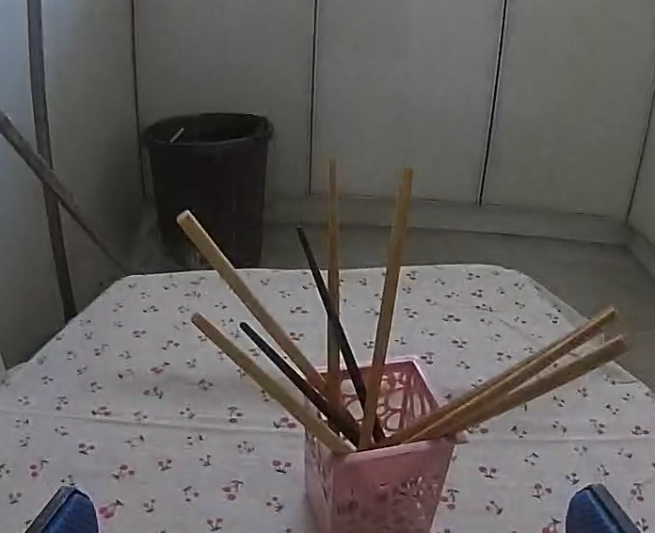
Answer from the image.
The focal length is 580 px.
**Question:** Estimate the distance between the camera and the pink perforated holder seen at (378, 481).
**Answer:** The depth is 29.5 centimetres.

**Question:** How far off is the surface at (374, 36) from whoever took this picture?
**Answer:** About 118.2 centimetres from the camera.

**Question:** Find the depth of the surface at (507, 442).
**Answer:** 42.8 centimetres, roughly.

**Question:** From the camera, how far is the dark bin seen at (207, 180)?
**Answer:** The dark bin seen at (207, 180) sits about 104.2 centimetres away.

